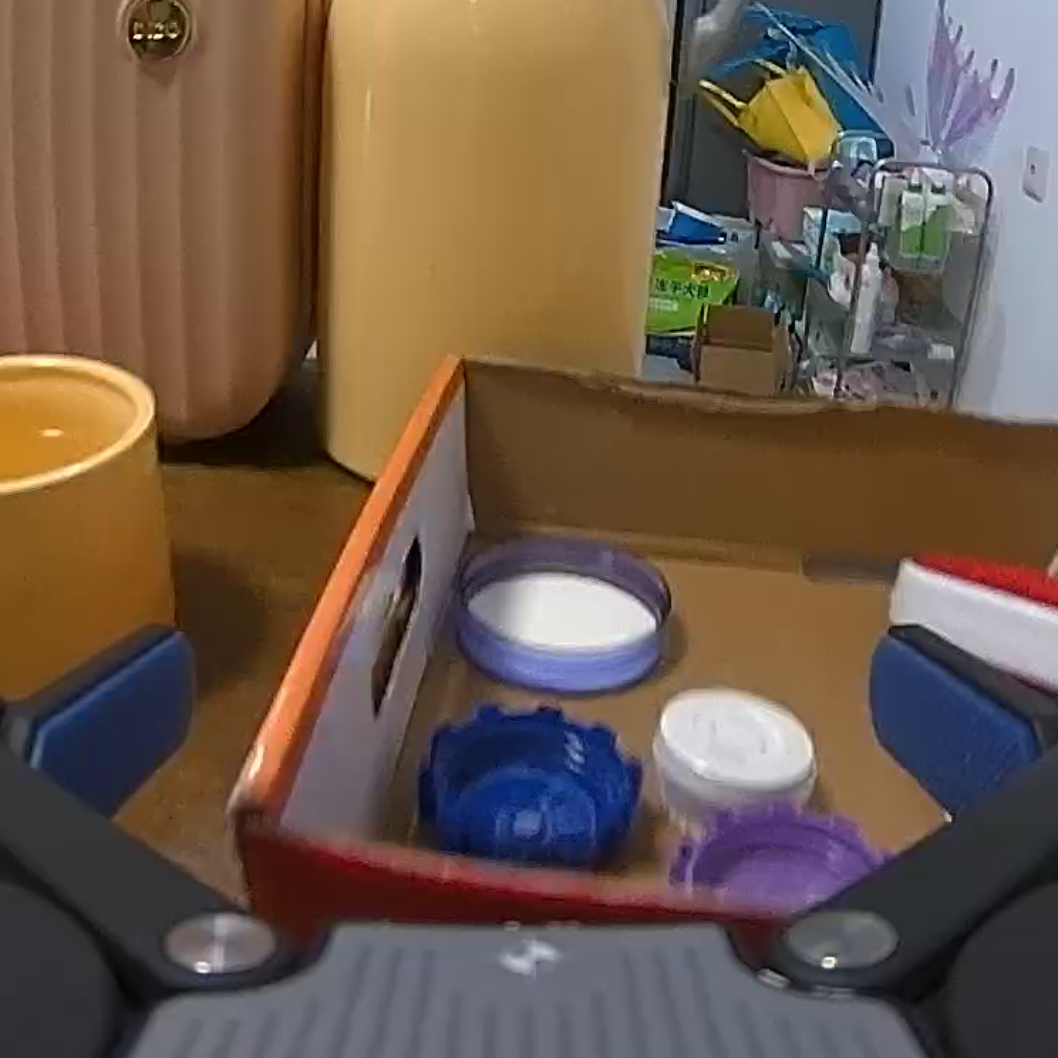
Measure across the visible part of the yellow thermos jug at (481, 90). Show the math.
True span ≈ 14.0 cm
Edge pixels: (325, 45), (666, 143)
Span in pixels = sqrt((666 - 325)^2 + (143 - 45)^2) = 355 px
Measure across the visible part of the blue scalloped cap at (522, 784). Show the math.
True span ≈ 5.3 cm
Edge pixels: (422, 770), (639, 802)
Span in pixels = sqrt((639 - 422)^2 + (802 - 770)^2) = 219 px
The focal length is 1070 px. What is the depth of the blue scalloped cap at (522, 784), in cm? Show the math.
Depth = focal length * true span / span in pixels = 1070 * 5.3 / 219 = 25.9 cm
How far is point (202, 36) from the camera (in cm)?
36.3
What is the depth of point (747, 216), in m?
2.935
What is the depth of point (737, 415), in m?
0.369
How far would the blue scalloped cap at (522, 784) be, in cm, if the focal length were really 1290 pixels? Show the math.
Depth = focal length * true span / span in pixels = 1290 * 5.3 / 219 = 31.2 cm
